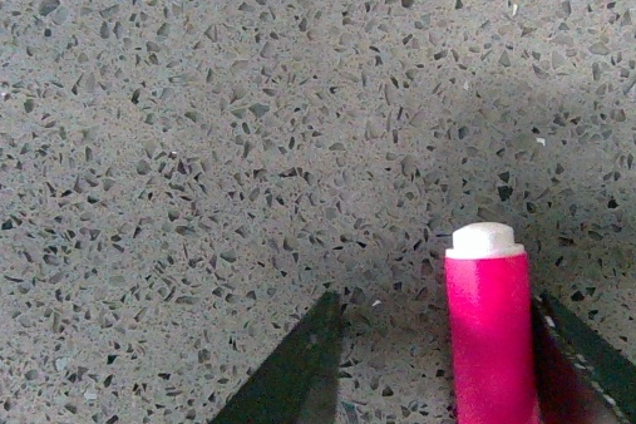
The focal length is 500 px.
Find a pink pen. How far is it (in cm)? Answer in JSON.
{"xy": [487, 265], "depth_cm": 8.9}
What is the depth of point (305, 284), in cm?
10.1
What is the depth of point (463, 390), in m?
0.092
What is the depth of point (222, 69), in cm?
10.3
